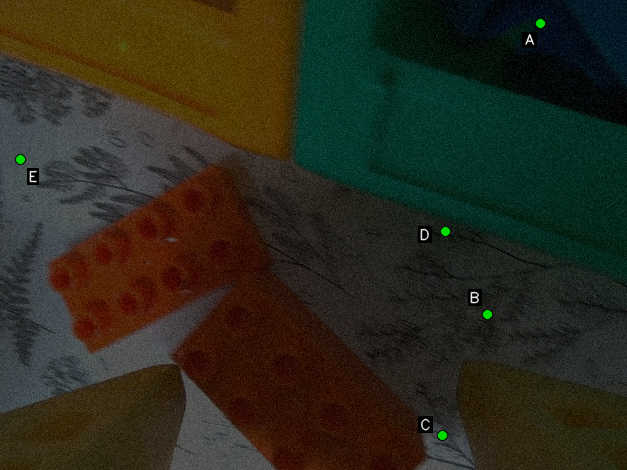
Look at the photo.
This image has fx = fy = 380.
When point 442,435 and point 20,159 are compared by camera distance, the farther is point 20,159.
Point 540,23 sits 0.08 m from the camera.
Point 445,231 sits 0.11 m from the camera.
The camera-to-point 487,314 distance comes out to 0.10 m.
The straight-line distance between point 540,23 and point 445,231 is 0.05 m.
